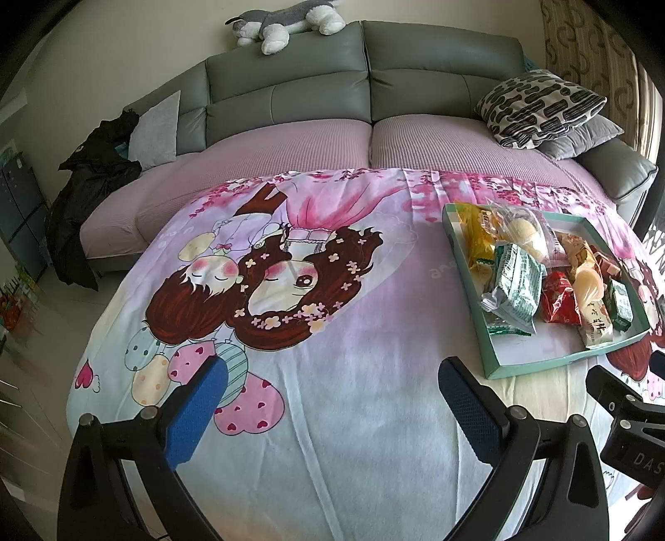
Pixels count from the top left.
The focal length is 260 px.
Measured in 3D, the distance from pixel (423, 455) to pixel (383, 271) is 19.6 centimetres.
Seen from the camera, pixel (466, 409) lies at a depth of 7.9 centimetres.
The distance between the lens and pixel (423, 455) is 15.5 centimetres.
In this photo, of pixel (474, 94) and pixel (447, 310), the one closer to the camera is pixel (447, 310).
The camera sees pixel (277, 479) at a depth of 15.5 centimetres.
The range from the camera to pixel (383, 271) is 28.5 centimetres.
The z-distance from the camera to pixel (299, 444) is 17.5 centimetres.
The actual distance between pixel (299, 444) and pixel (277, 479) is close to 3.6 centimetres.
